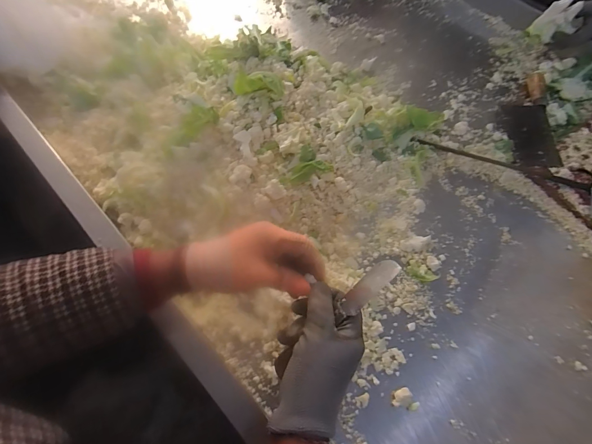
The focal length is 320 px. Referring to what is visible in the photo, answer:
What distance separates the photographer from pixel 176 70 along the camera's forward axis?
658 millimetres

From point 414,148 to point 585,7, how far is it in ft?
1.620

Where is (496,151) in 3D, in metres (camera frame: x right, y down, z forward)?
(0.417, -0.146, 0.669)

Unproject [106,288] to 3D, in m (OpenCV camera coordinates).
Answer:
(-0.182, 0.064, 0.309)

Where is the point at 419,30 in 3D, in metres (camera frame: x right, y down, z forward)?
(0.331, -0.514, 0.860)

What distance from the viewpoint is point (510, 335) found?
1.655ft

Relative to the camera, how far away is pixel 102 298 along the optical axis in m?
0.309

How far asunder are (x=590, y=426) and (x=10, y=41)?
1.181m

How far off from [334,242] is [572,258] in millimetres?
428

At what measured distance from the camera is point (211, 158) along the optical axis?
526mm

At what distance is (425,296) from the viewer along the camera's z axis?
0.521m

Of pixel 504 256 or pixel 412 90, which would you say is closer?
pixel 504 256

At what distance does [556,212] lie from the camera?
606 mm

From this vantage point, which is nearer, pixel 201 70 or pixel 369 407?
pixel 369 407

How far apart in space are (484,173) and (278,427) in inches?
23.71

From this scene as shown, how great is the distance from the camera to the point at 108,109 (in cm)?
58.9

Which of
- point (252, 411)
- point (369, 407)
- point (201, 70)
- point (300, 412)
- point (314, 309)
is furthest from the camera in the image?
point (201, 70)

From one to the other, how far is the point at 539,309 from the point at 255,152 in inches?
21.12

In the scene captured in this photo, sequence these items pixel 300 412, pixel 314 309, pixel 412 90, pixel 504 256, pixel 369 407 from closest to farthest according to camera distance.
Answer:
pixel 300 412 < pixel 314 309 < pixel 369 407 < pixel 504 256 < pixel 412 90

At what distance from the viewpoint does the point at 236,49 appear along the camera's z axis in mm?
602

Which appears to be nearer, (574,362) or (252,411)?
(252,411)

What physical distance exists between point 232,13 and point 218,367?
824 mm

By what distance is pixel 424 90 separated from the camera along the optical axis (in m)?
0.750
